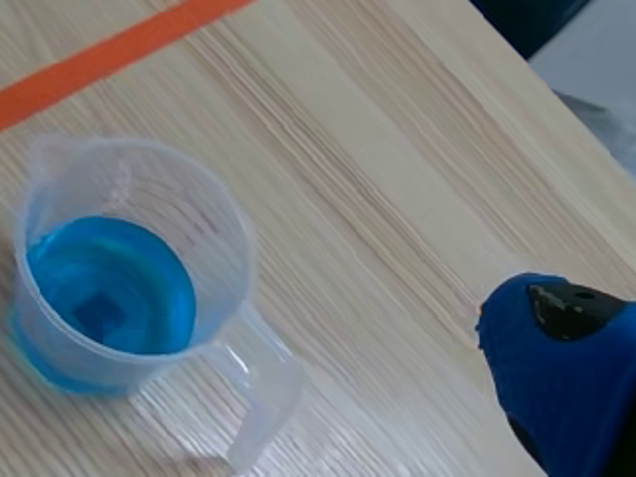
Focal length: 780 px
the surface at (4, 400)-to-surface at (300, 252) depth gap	0.11 meters
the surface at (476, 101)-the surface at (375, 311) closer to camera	The surface at (375, 311)
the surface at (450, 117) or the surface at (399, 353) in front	The surface at (399, 353)
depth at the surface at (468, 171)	0.52 meters
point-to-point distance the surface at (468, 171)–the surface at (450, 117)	0.04 meters
